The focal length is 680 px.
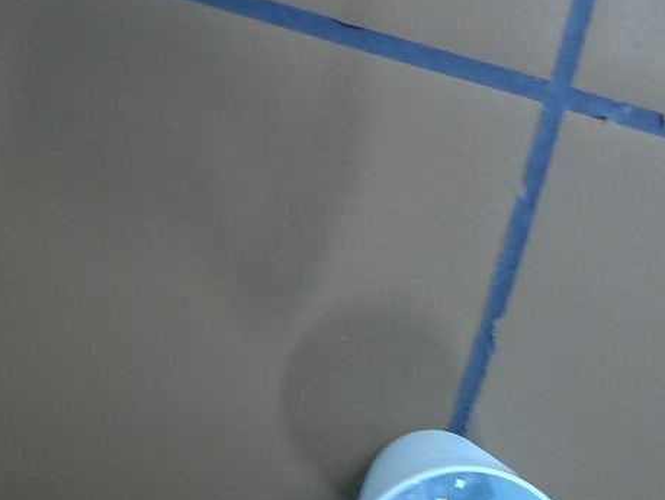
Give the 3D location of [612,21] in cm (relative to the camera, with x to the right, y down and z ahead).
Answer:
(12.2, -10.0, 29.0)

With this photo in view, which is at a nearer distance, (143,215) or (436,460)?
(436,460)

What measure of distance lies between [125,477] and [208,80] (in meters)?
0.173

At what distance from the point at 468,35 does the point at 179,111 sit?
12.8 centimetres

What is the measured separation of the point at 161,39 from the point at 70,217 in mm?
85

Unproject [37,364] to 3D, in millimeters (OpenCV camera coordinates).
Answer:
(-126, 49, 294)

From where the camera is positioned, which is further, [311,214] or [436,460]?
[311,214]

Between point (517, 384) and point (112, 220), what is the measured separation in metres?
0.188

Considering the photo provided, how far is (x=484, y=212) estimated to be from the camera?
0.291m

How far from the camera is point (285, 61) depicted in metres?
0.292

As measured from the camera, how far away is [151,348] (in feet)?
0.962

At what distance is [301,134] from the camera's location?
0.957 ft

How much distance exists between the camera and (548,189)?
291 mm

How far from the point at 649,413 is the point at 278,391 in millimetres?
164

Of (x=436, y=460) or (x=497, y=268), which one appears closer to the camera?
(x=436, y=460)

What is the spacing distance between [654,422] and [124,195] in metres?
0.251

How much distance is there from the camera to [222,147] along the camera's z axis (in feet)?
0.958

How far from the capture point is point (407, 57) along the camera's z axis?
0.291 metres

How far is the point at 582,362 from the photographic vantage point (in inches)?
11.46

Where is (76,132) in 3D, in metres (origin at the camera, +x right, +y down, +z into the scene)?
(-0.109, -0.050, 0.293)

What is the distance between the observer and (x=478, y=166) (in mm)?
291
